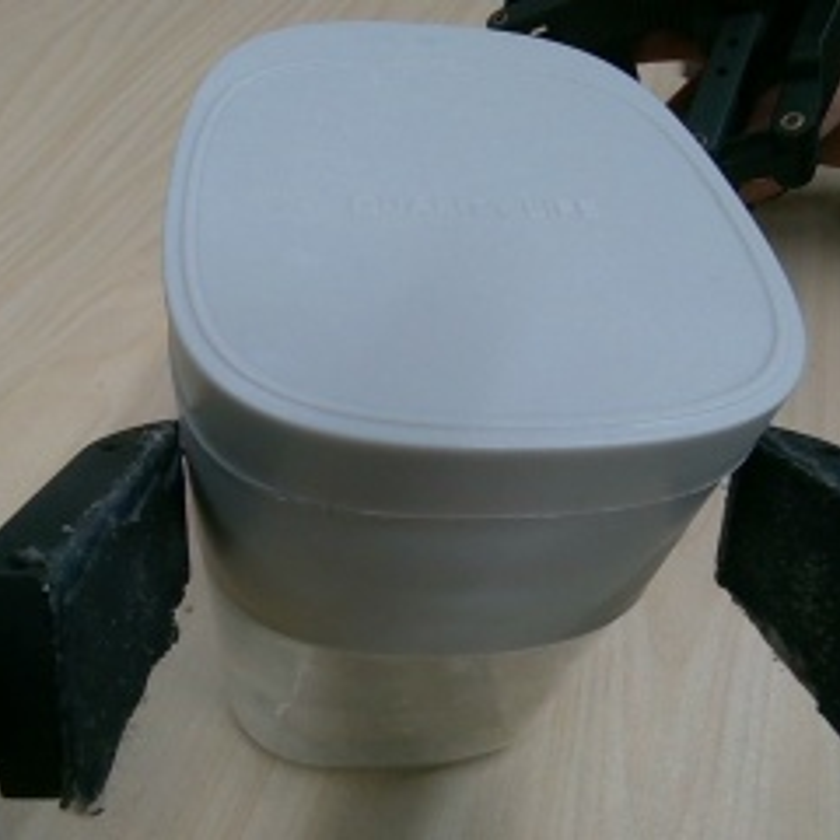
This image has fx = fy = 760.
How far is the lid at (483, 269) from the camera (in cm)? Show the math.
True size ≈ 6.5 cm
Opposite edges: (166, 269), (778, 269)
Size in pixels = 778 - 166 = 612 px
Depth = focal length · true size / size in pixels = 760 · 6.5 / 612 = 8.1 cm
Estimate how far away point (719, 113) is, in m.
0.201
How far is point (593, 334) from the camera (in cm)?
7.4
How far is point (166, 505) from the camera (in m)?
0.086
